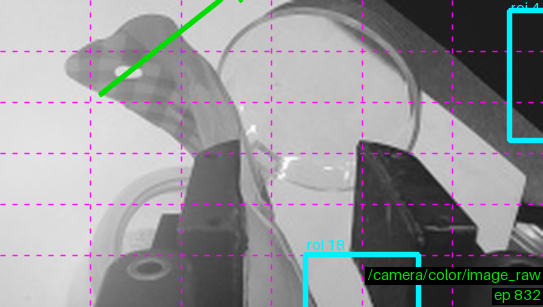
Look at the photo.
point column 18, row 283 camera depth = 26 cm.
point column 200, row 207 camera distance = 8 cm.
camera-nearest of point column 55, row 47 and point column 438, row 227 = Point column 438, row 227.
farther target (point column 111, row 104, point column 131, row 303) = Point column 111, row 104.
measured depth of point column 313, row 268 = 34 cm.
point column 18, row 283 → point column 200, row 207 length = 22 cm.
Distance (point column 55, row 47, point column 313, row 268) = 22 cm.
